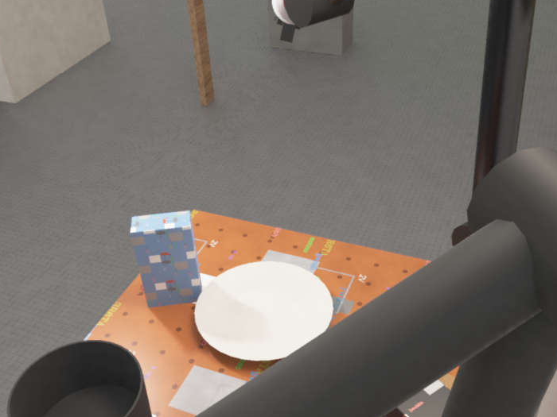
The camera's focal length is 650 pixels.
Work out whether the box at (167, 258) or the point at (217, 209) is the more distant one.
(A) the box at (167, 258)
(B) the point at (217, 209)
B

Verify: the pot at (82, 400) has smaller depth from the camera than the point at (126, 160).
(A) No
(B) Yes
B

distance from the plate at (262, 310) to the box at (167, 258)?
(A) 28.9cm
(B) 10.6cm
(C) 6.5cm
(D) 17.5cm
D

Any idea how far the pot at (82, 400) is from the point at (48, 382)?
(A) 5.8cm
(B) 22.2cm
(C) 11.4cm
A

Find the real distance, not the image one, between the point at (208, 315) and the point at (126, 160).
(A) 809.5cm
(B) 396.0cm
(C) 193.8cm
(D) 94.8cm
C

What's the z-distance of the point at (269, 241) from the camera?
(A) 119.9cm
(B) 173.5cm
A

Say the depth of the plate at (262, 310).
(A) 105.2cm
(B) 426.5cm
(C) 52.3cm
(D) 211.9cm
A

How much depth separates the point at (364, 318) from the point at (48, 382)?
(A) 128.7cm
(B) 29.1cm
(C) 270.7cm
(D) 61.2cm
D

